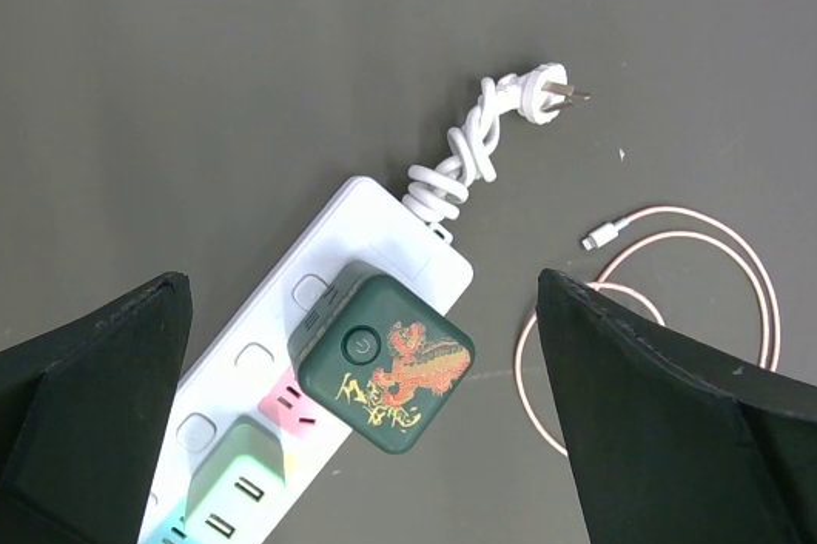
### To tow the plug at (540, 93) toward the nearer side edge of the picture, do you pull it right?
yes

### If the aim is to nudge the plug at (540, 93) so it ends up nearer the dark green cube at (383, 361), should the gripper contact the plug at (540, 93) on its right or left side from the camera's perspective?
right

